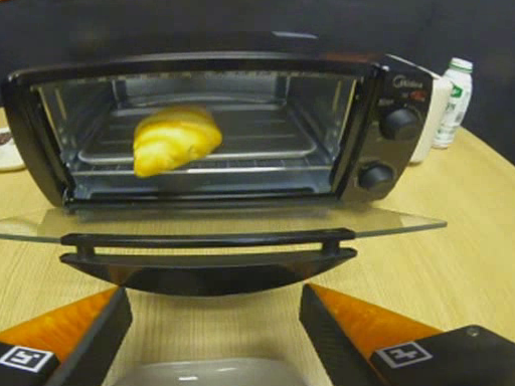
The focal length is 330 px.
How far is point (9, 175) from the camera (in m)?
0.44
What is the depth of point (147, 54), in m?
0.23
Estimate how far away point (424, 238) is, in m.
0.30
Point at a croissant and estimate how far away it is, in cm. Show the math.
Pixel: (176, 140)
Opposite edges: (133, 152), (215, 124)
Span in the image = sqrt((215 - 133)**2 + (152 - 124)**2) = 87 px
Actual span ~ 8.0 cm
Depth = focal length * actual span / span in the image = 330 * 8.0 / 87 = 30.3 cm
